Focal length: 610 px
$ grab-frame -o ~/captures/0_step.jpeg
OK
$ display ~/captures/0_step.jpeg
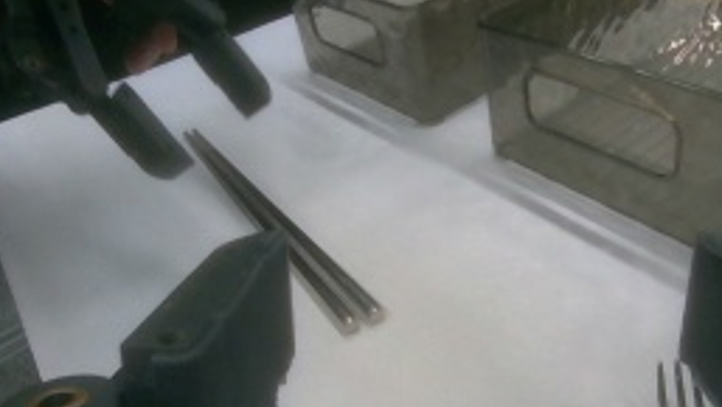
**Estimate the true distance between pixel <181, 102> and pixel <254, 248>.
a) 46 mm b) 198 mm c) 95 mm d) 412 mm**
d

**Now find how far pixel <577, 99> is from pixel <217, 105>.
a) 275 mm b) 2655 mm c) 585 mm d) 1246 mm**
a

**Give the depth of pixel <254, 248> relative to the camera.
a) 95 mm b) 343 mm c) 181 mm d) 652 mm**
a

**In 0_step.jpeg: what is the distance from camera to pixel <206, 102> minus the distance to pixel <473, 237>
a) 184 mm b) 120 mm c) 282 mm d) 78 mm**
a

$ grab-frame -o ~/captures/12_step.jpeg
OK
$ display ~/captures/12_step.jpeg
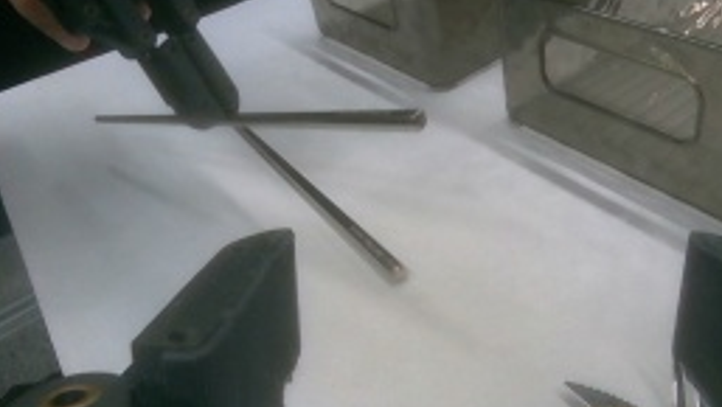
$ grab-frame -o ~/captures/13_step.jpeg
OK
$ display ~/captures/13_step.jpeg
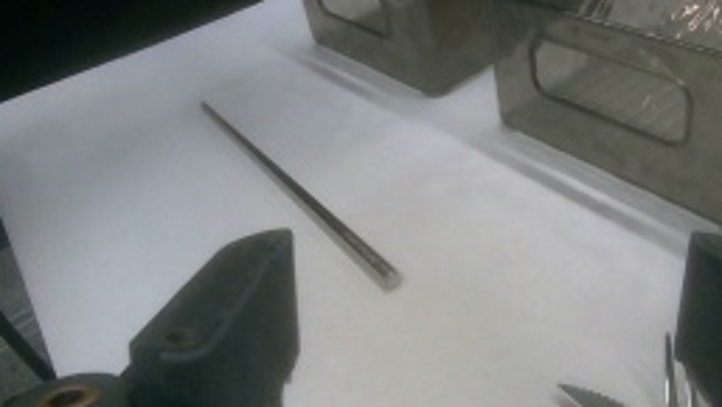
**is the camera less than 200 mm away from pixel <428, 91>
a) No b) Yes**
a

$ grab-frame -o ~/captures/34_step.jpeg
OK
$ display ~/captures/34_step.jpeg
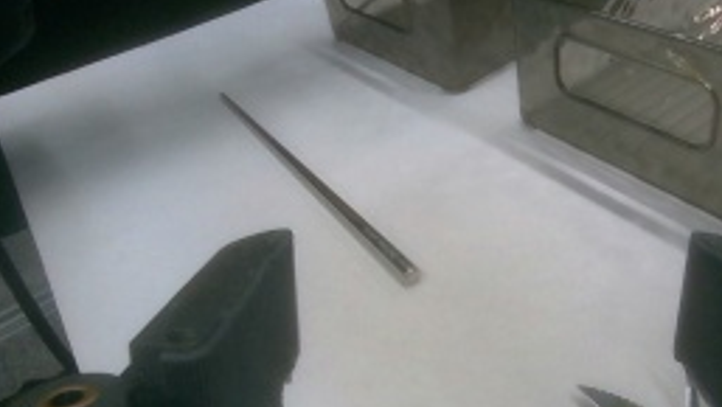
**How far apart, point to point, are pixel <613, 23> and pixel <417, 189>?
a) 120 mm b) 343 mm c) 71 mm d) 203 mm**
a

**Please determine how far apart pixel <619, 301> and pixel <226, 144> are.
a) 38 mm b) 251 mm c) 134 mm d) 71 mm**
b

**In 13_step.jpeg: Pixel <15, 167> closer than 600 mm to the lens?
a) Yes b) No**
a

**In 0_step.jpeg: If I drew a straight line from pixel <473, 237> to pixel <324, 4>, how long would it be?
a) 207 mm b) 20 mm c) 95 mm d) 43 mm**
a

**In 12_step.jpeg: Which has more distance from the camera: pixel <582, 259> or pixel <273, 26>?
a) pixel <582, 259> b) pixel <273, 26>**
b

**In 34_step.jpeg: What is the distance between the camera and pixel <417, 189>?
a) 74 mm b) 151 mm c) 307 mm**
c

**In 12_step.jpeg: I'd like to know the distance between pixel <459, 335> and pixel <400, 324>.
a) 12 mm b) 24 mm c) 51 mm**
b

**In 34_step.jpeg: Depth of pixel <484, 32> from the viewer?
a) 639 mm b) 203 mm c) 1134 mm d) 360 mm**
d

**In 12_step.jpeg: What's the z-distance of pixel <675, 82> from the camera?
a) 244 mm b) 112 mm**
a

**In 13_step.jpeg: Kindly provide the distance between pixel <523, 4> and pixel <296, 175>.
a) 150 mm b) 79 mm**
a

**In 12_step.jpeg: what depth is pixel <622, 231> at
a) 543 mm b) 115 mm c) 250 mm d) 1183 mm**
c

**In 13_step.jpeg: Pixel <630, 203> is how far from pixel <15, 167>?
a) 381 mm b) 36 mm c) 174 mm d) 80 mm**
a

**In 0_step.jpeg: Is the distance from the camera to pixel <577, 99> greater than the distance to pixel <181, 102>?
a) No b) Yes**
a

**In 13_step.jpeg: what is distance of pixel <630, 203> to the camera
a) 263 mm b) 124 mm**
a

